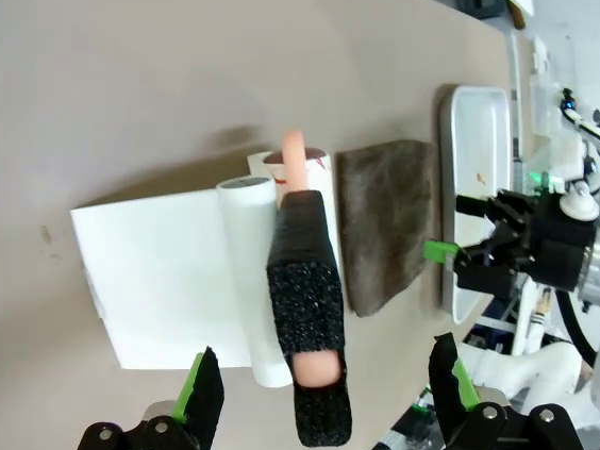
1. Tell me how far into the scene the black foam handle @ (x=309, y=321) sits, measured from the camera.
113 mm
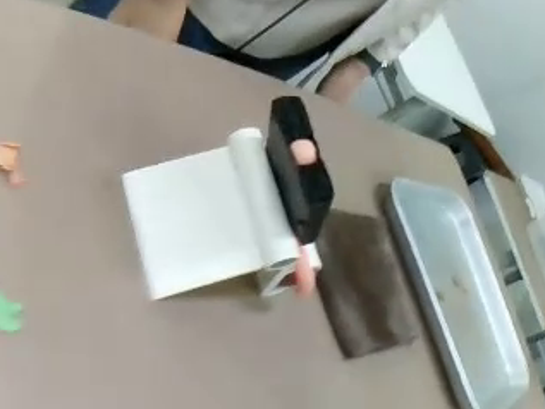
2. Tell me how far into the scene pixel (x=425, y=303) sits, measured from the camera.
773 mm
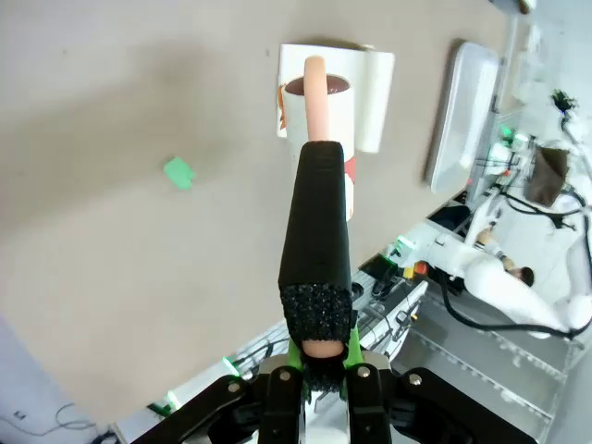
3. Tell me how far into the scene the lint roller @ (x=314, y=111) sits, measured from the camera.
148 mm
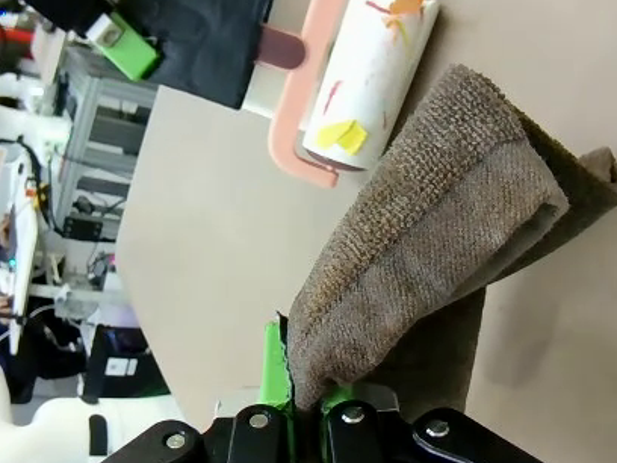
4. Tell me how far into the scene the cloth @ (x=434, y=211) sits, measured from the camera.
111 mm
